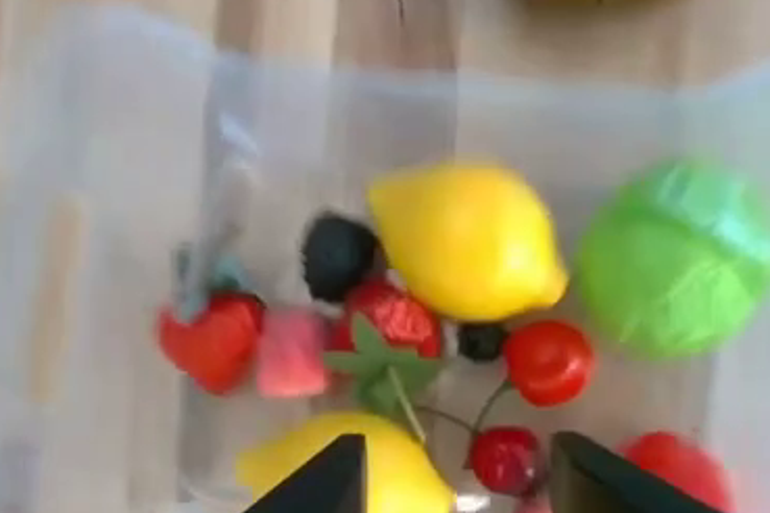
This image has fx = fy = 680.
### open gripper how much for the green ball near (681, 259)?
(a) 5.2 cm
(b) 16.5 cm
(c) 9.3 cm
(a) 5.2 cm

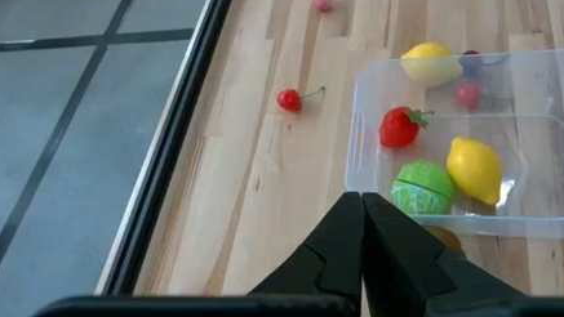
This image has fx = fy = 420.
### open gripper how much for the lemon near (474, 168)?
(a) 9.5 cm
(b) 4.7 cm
(b) 4.7 cm

